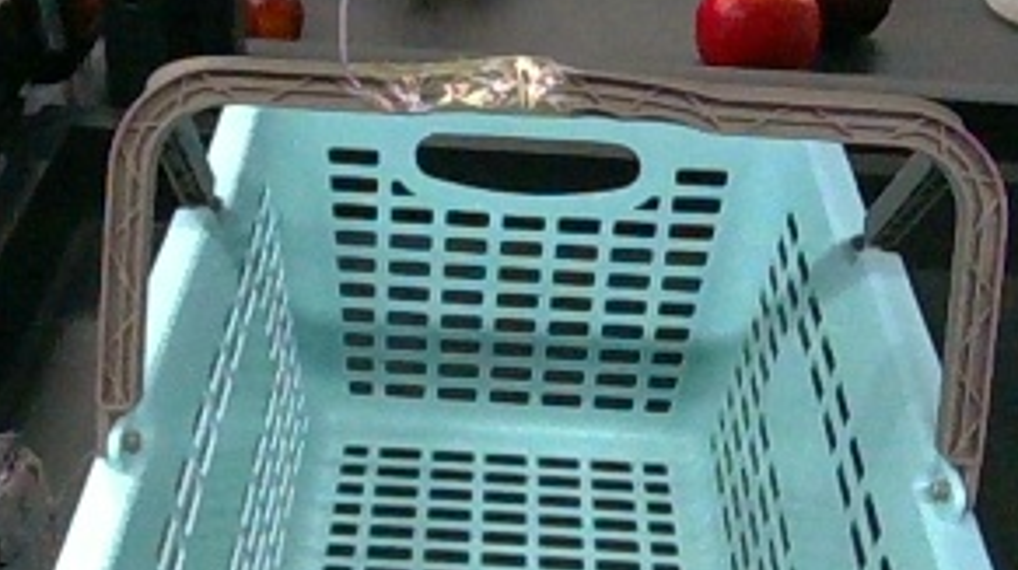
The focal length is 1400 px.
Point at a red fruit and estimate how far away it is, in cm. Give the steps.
Location: (753, 19)
Endpoints: (697, 15), (820, 15)
Size in pixels = 820 - 697 = 123 px
Actual size ~ 9.5 cm
Distance from the camera = focal length * actual size / size in pixels = 1400 * 9.5 / 123 = 108.1 cm
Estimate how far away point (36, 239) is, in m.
0.84
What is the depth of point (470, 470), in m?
0.74
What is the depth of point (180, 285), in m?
0.52
